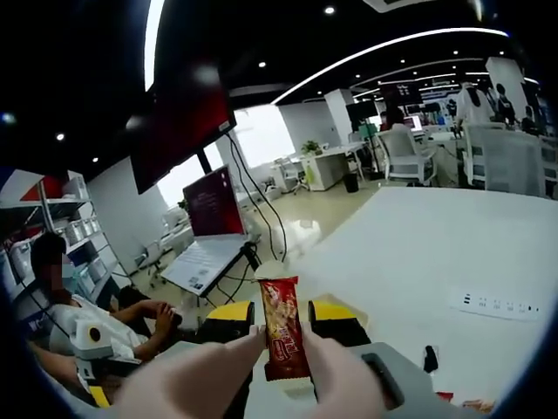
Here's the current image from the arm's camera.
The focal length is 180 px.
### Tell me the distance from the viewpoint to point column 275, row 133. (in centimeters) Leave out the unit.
506

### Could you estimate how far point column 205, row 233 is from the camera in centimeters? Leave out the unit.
70

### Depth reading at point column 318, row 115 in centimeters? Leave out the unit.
563

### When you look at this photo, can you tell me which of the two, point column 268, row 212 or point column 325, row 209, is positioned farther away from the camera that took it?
point column 268, row 212

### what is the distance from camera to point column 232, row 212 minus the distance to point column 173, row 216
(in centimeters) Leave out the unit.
-150

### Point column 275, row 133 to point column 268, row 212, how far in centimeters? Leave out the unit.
271

